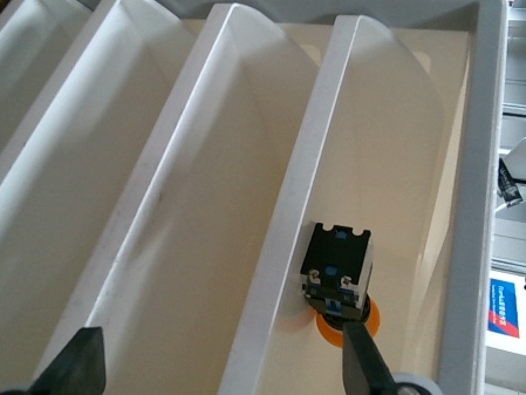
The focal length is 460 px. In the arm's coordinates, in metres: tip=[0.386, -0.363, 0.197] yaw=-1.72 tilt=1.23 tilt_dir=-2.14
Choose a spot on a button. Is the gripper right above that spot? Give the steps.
Button: at (336, 264)
Going straight down, the gripper lands at: (110, 303)
Offset right in the image ≈ 0.071 m
Offset up in the image ≈ -0.014 m, after correcting for the viewing angle (in raw pixels, the point is above the landing spot)
Image right, in the arm's axes = (cos(yaw), sin(yaw)) = (cos(-1.72), sin(-1.72)) = (-0.149, -0.989)
Image up, in the arm's axes = (-sin(yaw), cos(yaw)) = (0.989, -0.149)
Move = offset right × image right + offset up × image up = 0.071 × (-0.149, -0.989) + (-0.014) × (0.989, -0.149) = (-0.024, -0.068) m
Goal = tip + move = (0.386, -0.363) + (-0.024, -0.068) = (0.362, -0.431) m
Length of the move = √((-0.024)² + (-0.068)²) = 0.072 m
Lined up (within 0.02 m)? 0.072 ≥ 0.02, so no
